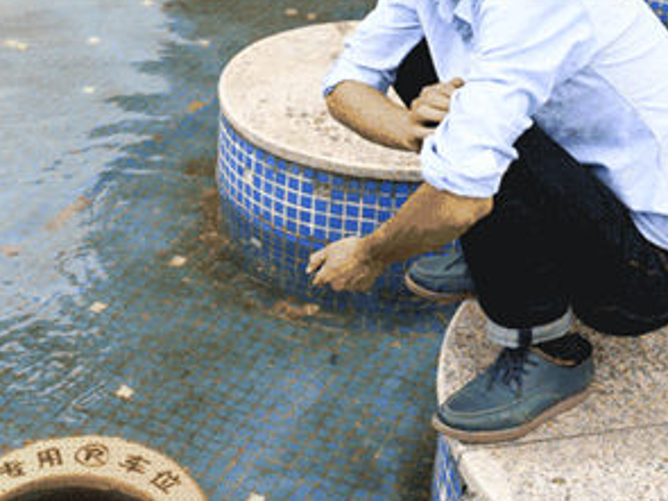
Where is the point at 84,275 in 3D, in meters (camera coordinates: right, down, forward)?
(-0.92, 0.09, 4.44)

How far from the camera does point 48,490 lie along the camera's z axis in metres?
3.47

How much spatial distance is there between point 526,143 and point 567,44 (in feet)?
1.07

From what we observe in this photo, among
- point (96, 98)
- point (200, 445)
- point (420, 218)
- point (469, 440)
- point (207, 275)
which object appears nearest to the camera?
point (420, 218)

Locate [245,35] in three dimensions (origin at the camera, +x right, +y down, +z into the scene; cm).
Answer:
(-46, -111, 627)

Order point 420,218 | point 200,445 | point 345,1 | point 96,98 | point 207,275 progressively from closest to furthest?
point 420,218 → point 200,445 → point 207,275 → point 96,98 → point 345,1

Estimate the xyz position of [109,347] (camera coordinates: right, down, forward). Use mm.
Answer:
(-760, 330, 4070)

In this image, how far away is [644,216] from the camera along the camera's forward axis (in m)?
2.79

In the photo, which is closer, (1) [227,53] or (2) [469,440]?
(2) [469,440]

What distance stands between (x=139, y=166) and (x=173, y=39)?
4.35 feet

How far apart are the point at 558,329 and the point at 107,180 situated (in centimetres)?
254

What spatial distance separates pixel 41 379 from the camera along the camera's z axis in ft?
12.8

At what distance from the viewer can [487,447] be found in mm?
2942

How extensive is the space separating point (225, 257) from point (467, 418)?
1822 millimetres

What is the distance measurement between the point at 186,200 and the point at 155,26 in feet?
5.83

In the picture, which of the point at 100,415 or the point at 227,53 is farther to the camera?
the point at 227,53

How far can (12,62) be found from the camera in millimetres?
5940

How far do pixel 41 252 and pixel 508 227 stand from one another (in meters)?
2.31

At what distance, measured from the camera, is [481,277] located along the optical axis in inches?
117

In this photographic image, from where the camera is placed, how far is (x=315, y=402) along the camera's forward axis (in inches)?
153

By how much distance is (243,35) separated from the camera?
627 centimetres

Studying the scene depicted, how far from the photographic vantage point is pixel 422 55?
10.2ft

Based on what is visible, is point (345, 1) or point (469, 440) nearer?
point (469, 440)
